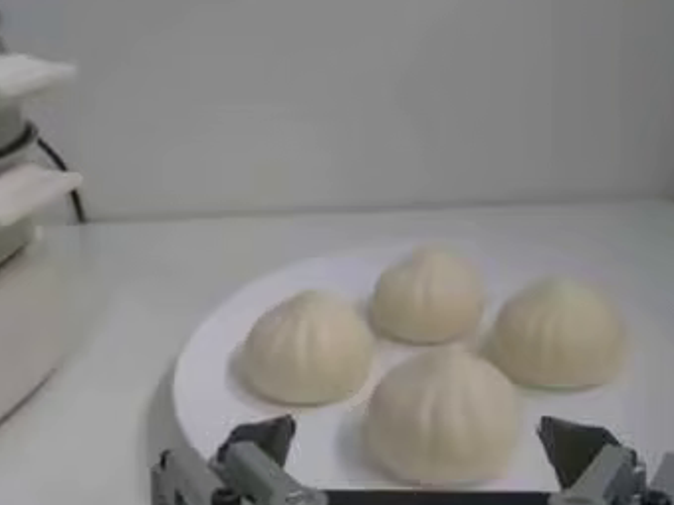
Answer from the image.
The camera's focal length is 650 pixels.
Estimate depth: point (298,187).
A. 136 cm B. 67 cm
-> B
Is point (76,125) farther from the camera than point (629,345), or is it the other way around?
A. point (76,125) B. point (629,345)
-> A
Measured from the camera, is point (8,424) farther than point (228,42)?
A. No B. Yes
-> A
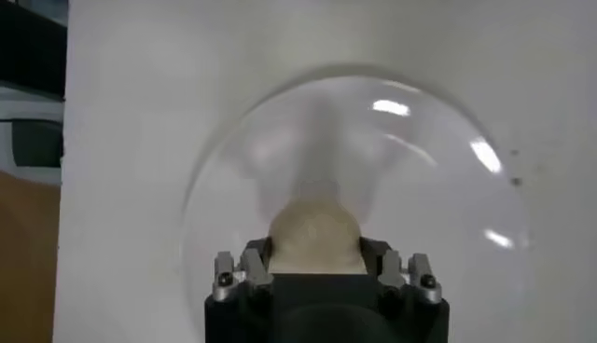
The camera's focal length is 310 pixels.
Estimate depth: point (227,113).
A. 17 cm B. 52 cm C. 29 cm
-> C
